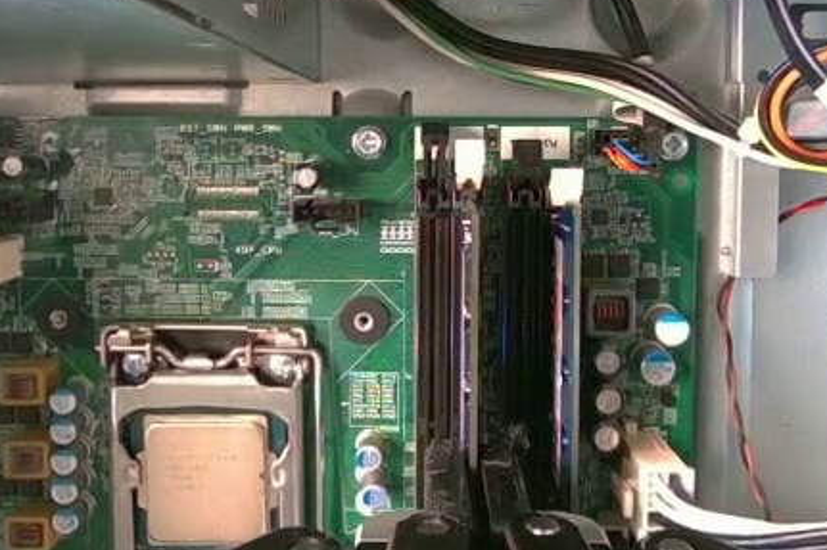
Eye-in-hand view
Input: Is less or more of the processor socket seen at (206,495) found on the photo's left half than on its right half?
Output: more
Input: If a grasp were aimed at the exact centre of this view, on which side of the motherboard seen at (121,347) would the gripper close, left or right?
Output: right
